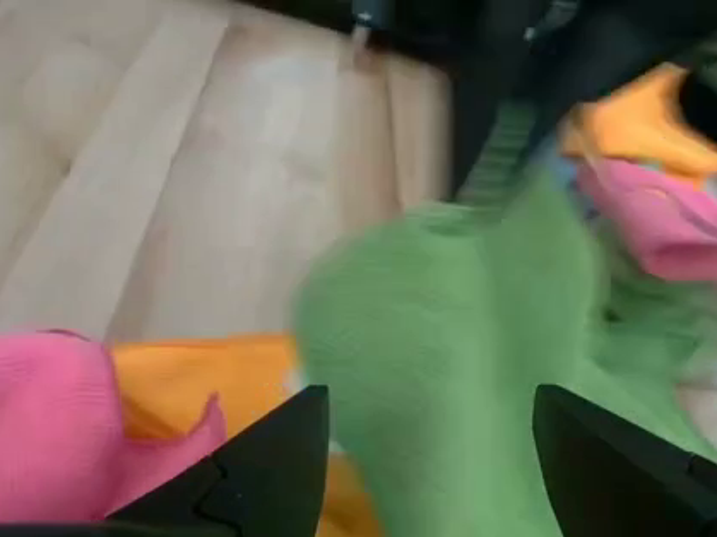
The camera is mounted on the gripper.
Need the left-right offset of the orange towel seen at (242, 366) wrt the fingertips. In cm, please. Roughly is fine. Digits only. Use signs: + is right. -7
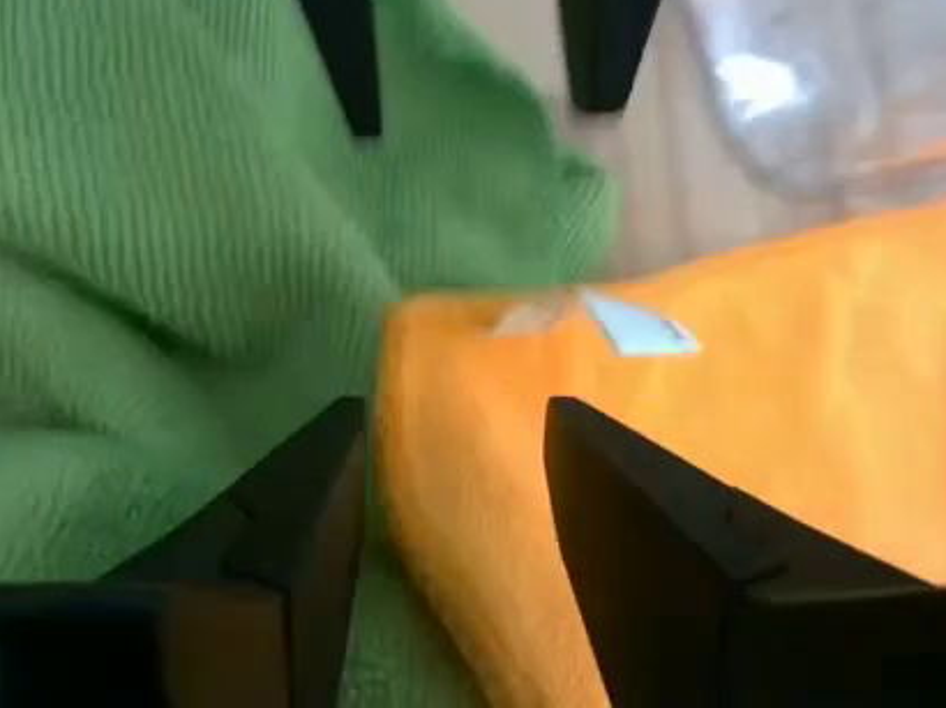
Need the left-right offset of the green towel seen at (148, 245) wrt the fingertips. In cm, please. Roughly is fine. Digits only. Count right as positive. -5
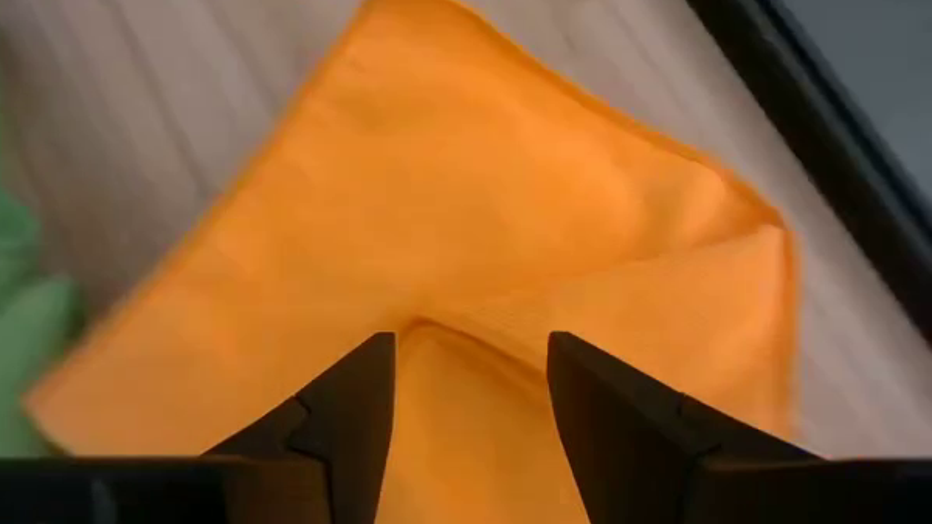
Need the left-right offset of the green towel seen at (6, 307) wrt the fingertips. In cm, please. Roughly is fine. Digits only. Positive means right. -13
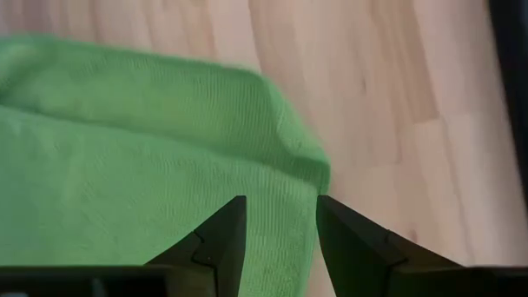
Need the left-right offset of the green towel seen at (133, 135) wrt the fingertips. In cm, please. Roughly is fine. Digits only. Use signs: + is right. -8
